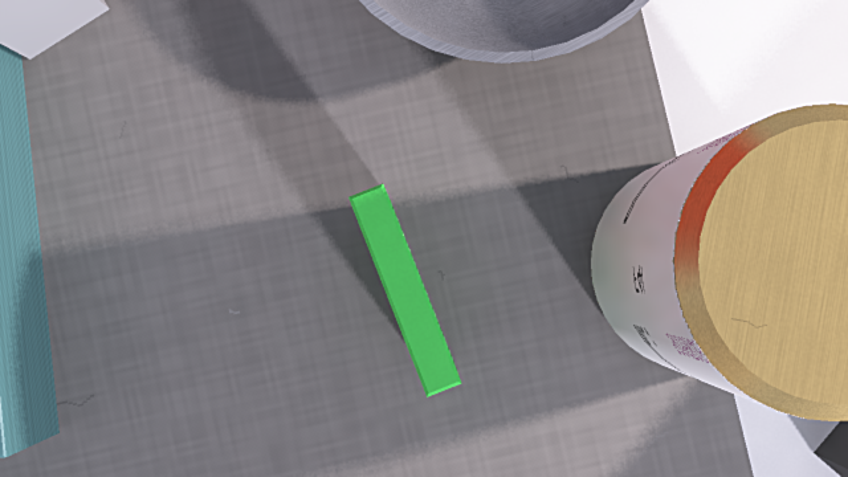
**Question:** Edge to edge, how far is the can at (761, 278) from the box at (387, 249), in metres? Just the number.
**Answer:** 0.048

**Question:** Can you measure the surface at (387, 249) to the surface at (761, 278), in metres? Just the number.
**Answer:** 0.094

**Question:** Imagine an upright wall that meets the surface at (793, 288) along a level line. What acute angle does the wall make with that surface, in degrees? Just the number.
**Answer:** 90

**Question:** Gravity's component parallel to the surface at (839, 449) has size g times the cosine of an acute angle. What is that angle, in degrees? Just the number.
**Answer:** 0

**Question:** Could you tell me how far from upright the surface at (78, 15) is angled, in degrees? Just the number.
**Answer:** 0

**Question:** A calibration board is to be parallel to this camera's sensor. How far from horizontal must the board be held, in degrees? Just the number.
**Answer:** 2

